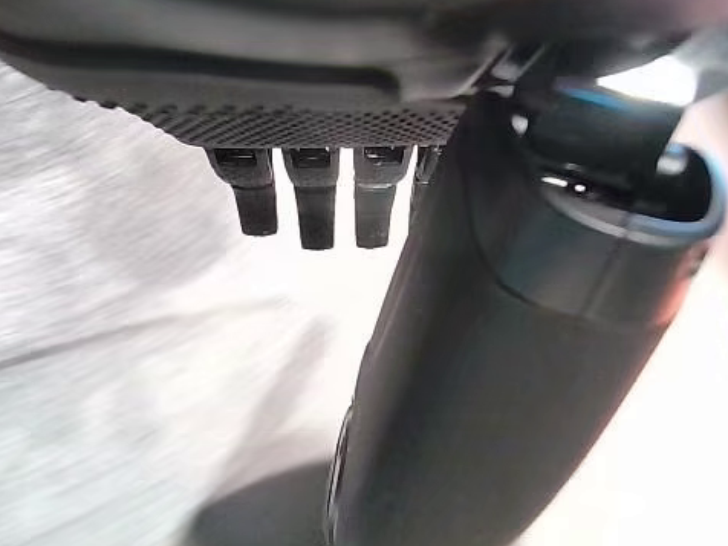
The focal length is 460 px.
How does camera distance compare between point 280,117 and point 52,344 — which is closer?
point 280,117

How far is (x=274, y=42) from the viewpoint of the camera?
0.049 m

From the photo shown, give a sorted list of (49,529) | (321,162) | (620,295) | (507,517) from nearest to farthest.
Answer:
(620,295) → (507,517) → (321,162) → (49,529)

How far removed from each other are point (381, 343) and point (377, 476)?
0.073ft

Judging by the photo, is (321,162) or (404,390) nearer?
(404,390)

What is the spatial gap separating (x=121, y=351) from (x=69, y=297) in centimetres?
6.9

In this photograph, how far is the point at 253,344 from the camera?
1.772 feet

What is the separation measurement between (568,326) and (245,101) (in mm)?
48

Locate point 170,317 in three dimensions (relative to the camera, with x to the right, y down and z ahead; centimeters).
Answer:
(-20.5, 4.8, 48.6)

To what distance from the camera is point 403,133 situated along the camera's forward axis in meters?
0.089

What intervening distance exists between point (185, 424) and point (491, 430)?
18.59 inches

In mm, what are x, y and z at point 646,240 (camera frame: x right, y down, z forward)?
(28, -3, 48)

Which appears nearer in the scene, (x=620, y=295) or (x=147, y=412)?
(x=620, y=295)

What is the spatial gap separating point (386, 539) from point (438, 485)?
0.018 meters

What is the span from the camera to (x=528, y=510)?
0.231 ft

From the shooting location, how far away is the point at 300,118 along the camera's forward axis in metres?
0.081

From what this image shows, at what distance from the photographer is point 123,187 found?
1.594 ft

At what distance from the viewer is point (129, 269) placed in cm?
47.0

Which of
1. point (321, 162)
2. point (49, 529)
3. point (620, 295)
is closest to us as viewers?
point (620, 295)

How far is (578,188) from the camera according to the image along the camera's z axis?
0.056m

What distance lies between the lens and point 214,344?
510 millimetres

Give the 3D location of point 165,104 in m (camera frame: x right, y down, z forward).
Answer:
(-0.027, -0.022, 0.062)

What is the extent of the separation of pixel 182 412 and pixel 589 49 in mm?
497
